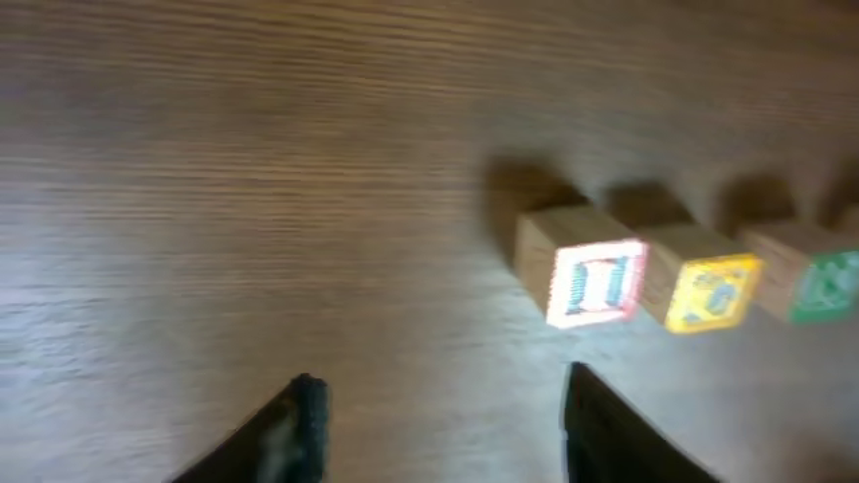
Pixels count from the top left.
- If I exchange the positions of the block at [580, 252] and the cube at [810, 283], which way does the cube at [810, 283] travel in this photo, left or right?
- left
- If the block at [580, 252] and the cube at [810, 283] swapped places, on which side of the cube at [810, 283] would the block at [580, 252] then be in the image, right or left?
- right
